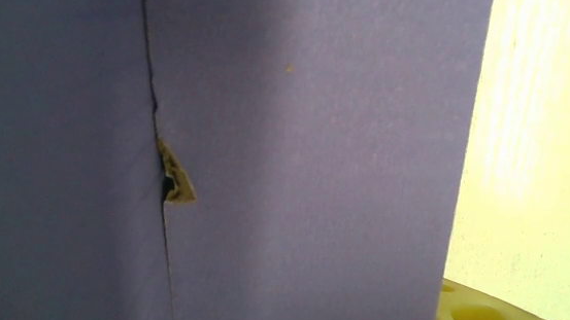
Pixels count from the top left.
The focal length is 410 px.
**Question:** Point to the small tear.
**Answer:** x=178, y=181

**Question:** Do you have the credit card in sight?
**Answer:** no

